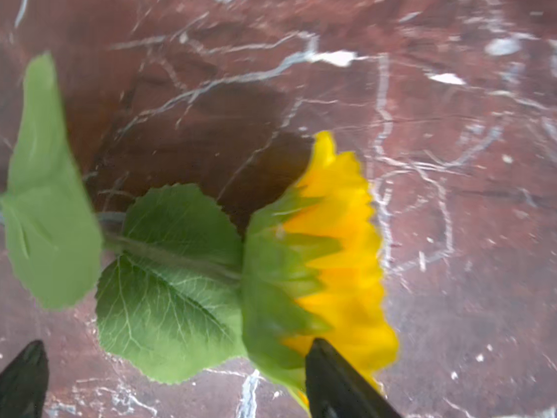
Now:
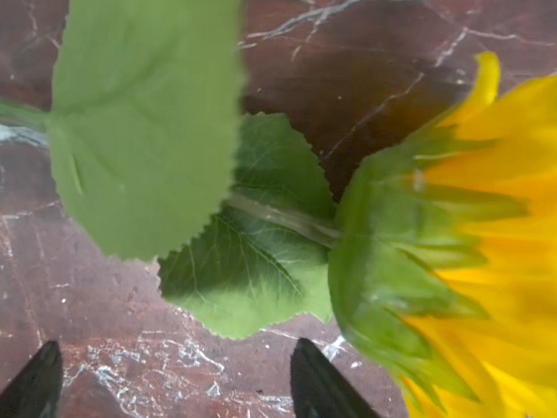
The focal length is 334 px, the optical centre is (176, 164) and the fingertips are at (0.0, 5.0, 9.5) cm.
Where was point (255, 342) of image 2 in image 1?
[182, 381]
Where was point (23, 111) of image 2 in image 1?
out of view
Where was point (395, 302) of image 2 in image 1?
[275, 327]
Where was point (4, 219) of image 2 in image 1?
out of view
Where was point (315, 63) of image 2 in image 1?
[194, 130]
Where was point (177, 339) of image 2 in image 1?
[110, 386]
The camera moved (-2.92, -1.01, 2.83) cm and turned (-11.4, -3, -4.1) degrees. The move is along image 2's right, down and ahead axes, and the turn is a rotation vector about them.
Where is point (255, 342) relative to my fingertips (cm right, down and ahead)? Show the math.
Match in image 1: (182, 381)
Lens distortion: small
Without the rotation = (182, 381) rotated by (11.4, 3, 4.1) degrees = (186, 297)
Disparity in x = 186 - 255 = -69 px
Pixels from centre = 186 - 176 = 10 px
Depth = (focal length * move right - pixels from centre * move ahead) / disparity = (334 * (-2.92) - 10 * 2.83) / (-69) = (-975.28 - 28.3) / (-69) = -1003.58 / (-69) = 14.5 cm
Right of the camera ~ 3.4 cm
Down from the camera ~ 7.3 cm
Offset = (right, down, depth) - fingertips = (3.4, 7.3, 14.5) - (0.0, 5.0, 9.5) = (3.4, 2.3, 5.0) cm
Between the fingers? no
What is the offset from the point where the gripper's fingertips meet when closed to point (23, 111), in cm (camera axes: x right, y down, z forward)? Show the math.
Match in image 1: out of view, so can't triangulate
Depth ~ 11.9 cm
Right of the camera ~ -5.5 cm
Down from the camera ~ -1.7 cm
Offset = (right, down, depth) - fingertips = (-5.5, -1.7, 11.9) - (0.0, 5.0, 9.5) = (-5.5, -6.7, 2.4) cm
Between the fingers? no
